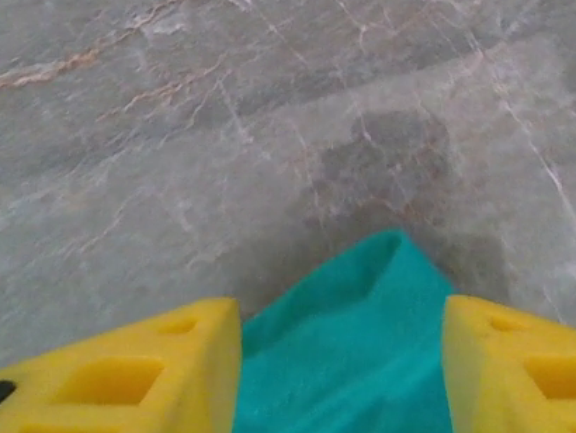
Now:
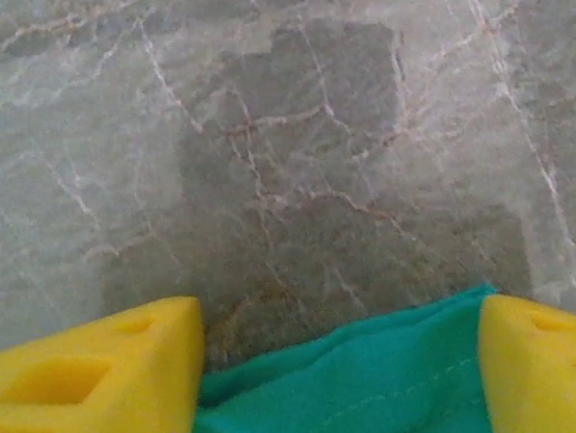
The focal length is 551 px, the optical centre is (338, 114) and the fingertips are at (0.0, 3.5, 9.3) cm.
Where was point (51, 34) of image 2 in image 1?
[157, 97]
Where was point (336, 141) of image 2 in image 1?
[374, 159]
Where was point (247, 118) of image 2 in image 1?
[304, 147]
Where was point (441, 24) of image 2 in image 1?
[448, 60]
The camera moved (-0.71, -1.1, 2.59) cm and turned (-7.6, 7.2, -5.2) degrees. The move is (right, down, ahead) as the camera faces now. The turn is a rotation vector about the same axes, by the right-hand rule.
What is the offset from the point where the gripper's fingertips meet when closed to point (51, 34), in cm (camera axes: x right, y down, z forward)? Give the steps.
Match in image 1: (157, 97)
Lens distortion: small
Without the rotation = (157, 97) rotated by (7.6, -7.2, 5.2) degrees = (79, -1)
Disparity in y = -1 - 34 = -35 px
Pixels from centre = -1 - 114 = -115 px
Depth = (focal length × move down - pixels from centre × move ahead) / disparity = (551 × (-1.1) - (-115) × 2.59) / (-35) = (-606.1 - (-297.85)) / (-35) = -308.25 / (-35) = 8.8 cm
Right of the camera = (x - centre x) × depth / focal length = (51 - 338) × 8.8 / 551 = -4.6 cm
Down from the camera = (y - centre y) × depth / focal length = (34 - 114) × 8.8 / 551 = -1.3 cm
Offset = (right, down, depth) - fingertips = (-4.6, -1.3, 8.8) - (0.0, 3.5, 9.3) = (-4.6, -4.8, -0.5) cm
Would closing now pinch that exact spot? no
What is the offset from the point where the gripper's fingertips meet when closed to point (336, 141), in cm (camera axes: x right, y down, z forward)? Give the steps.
Match in image 1: (374, 159)
Lens distortion: small
Without the rotation = (374, 159) rotated by (7.6, -7.2, 5.2) degrees = (304, 86)
Disparity in y = 86 - 141 = -55 px
Pixels from centre = 86 - 114 = -28 px
Depth = (focal length × move down - pixels from centre × move ahead) / disparity = (551 × (-1.1) - (-28) × 2.59) / (-55) = (-606.1 - (-72.52)) / (-55) = -533.58 / (-55) = 9.7 cm
Right of the camera = (x - centre x) × depth / focal length = (336 - 338) × 9.7 / 551 = 0.0 cm
Down from the camera = (y - centre y) × depth / focal length = (141 - 114) × 9.7 / 551 = 0.5 cm
Offset = (right, down, depth) - fingertips = (0.0, 0.5, 9.7) - (0.0, 3.5, 9.3) = (0.0, -3.0, 0.4) cm
Would closing now pinch that exact spot? no
